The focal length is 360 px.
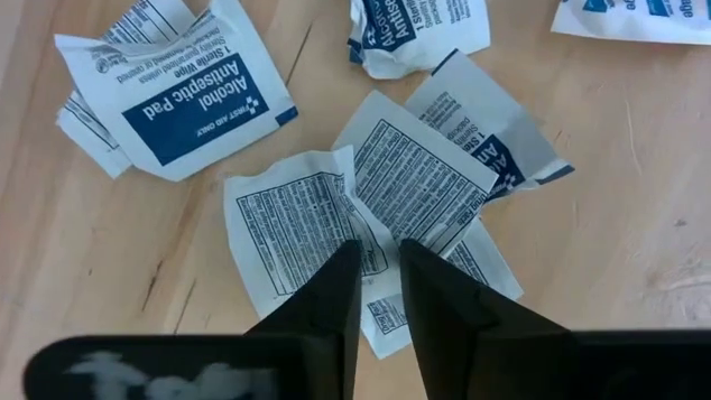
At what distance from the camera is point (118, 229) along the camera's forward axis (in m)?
0.114

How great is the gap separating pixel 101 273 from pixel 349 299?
3.63 inches

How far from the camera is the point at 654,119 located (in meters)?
0.113

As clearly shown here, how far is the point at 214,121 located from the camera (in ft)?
0.353

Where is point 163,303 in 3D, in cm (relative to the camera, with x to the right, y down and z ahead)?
(-6.2, 3.3, 11.7)

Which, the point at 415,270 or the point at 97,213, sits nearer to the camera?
the point at 415,270

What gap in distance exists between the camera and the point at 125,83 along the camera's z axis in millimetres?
98

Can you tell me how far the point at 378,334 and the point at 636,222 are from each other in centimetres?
8.9

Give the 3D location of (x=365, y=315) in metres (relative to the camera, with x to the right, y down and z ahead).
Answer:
(0.003, 0.035, 0.111)

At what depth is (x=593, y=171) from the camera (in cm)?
11.4

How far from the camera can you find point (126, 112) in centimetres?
10.1

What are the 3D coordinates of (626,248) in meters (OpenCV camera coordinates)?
(0.086, 0.015, 0.116)

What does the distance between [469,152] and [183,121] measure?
0.273 feet

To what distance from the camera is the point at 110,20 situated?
110 mm

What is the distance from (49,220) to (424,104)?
0.123 meters

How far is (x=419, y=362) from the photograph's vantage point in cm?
9.2

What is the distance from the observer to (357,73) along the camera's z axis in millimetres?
111

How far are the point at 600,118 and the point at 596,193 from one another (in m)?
0.023

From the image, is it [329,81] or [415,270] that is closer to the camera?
[415,270]

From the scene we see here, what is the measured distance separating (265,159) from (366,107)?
0.035m
